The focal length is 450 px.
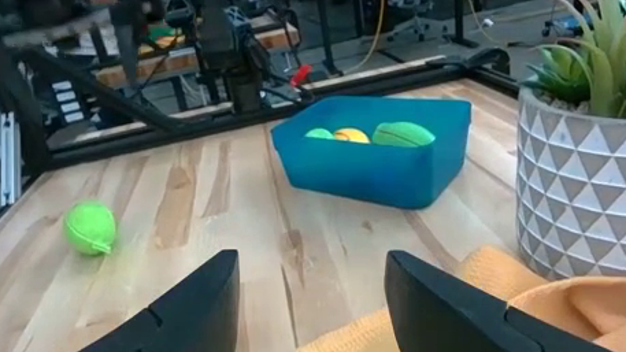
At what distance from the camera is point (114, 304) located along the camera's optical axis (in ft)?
1.192

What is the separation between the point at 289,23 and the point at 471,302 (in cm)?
179.0

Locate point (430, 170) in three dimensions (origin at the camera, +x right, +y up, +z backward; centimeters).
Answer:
(10.4, 0.5, -40.5)

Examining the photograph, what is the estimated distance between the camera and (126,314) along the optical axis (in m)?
0.349

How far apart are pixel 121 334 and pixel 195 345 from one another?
1.1cm

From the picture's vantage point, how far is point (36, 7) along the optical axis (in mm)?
357

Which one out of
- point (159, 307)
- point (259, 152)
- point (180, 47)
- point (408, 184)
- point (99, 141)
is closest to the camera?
point (159, 307)

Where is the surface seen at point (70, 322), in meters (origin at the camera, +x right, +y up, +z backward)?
(-0.202, -0.122, -0.351)

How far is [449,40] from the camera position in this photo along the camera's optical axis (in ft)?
15.740

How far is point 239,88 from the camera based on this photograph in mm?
725

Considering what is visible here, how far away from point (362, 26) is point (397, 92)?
4.068 meters

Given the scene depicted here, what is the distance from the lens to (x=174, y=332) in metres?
0.065

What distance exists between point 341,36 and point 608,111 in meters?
4.506

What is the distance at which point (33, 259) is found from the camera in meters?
0.455

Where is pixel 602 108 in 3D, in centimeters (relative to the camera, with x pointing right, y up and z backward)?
(16.0, 3.7, -26.0)

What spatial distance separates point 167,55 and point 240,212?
4.614 ft

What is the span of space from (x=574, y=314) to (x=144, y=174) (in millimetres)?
544

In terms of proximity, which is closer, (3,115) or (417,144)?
(417,144)

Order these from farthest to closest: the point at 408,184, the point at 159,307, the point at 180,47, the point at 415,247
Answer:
the point at 180,47 → the point at 408,184 → the point at 415,247 → the point at 159,307

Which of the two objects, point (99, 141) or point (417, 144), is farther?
point (99, 141)

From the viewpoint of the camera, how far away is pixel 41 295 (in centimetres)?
39.2

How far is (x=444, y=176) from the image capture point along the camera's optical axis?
17.22 inches
